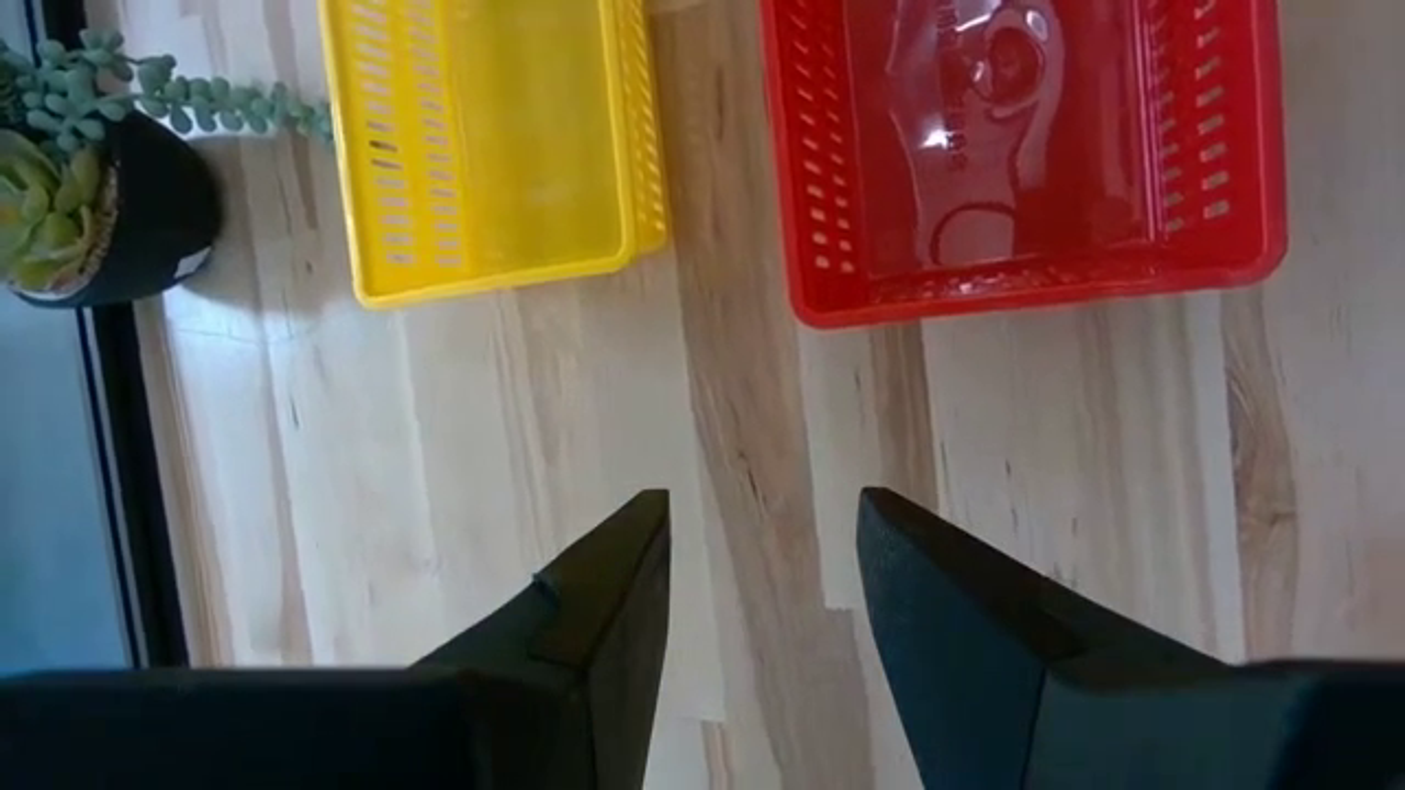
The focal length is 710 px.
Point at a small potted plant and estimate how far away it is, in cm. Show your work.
Position in the image: (110, 196)
Edges: (166, 55), (166, 286)
Size in pixels = 286 - 55 = 231 px
Physical size ~ 10.5 cm
Distance from the camera = focal length * physical size / size in pixels = 710 * 10.5 / 231 = 32.3 cm
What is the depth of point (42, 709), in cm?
3.5
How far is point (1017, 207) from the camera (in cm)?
23.2
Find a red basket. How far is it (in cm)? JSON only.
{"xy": [1032, 141], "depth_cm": 22.8}
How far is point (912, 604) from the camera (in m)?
0.084
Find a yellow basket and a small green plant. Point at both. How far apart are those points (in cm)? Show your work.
Yellow basket: pixel (490, 88), depth ~ 29.6 cm
Small green plant: pixel (47, 189), depth ~ 28.9 cm
Offset in the image plane ~ 18.5 cm
Depth offset = 29.6 - 28.9 = 0.7 cm
Total distance = sqrt(offset in the image plane**2 + depth offset**2) = sqrt(18.5**2 + 0.7**2) = 18.5 cm
